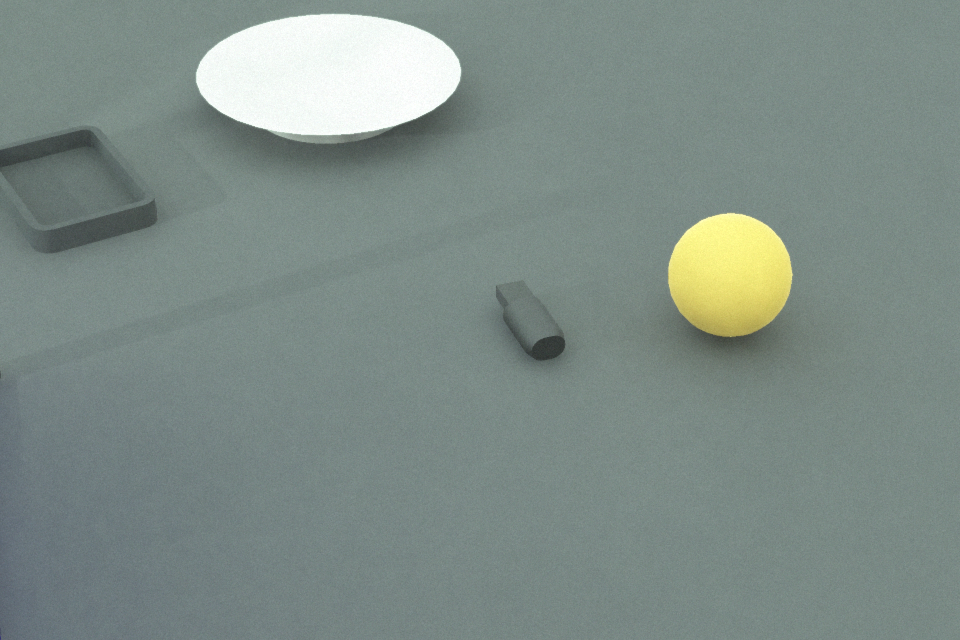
I need to know which of the tray at (72, 190) and the spot at (941, 508) is farther from the camera. Answer in a sentence.
Answer: The tray at (72, 190) sits farther back.
Range to the plate at (328, 76)? Tell me briefly.
Answer: Maybe 102.9 centimetres.
How far does the spot at (730, 494) sit from the tray at (72, 190)? Tell me briefly.
Answer: 37.9 centimetres
how far away is the spot at (318, 77) from the camera in this shot
Tell me briefly.
Answer: About 102.8 centimetres from the camera.
The plate at (328, 76) is how far from the ball at (730, 275)? Answer in a sentence.
Answer: I'd say 32.2 centimetres.
distance camera the ball at (730, 275)
Tell me briefly.
Answer: Around 79.7 centimetres.
The spot at (730, 494) — depth? Answer in a sentence.
Answer: The depth is 74.2 centimetres.
